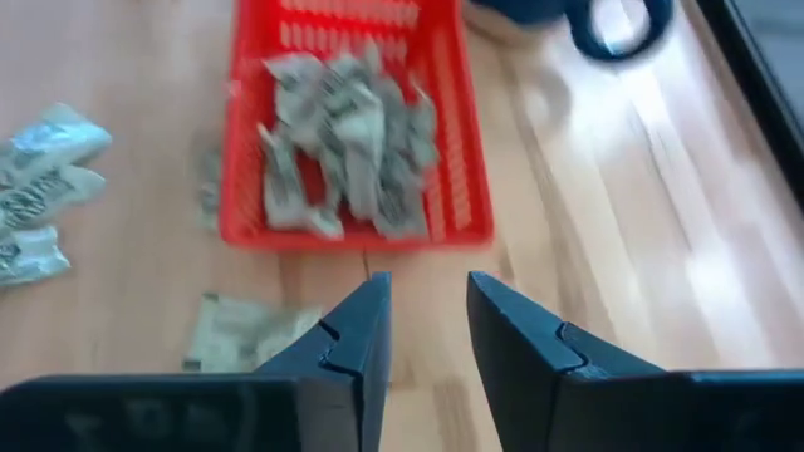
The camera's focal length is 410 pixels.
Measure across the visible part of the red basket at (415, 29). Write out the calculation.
Actual size ≈ 11.1 cm
Edges: (226, 124), (476, 124)
Apparent size = 476 − 226 = 250 px
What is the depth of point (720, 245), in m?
0.289
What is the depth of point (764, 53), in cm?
34.8
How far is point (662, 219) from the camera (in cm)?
28.3
